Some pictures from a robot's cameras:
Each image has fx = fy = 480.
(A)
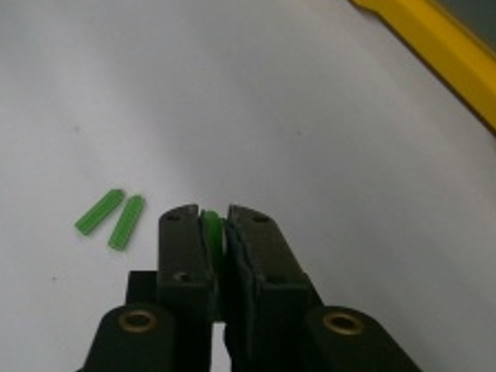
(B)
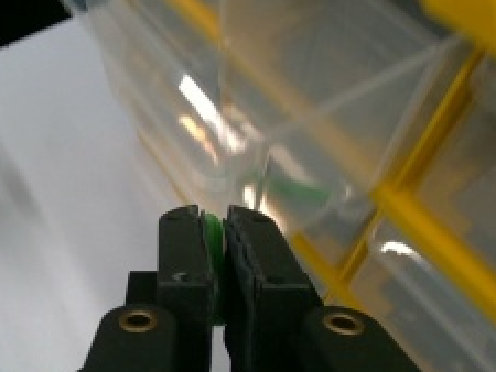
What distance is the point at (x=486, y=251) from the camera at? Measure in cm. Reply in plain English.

19 centimetres, roughly.

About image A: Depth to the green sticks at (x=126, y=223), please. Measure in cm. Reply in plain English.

Looks like 20 centimetres.

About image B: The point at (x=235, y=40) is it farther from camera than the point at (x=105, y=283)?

No.

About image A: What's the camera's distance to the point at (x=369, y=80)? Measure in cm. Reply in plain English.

It's about 24 centimetres away.

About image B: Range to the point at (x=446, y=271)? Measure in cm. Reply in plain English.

Its depth is about 20 centimetres.

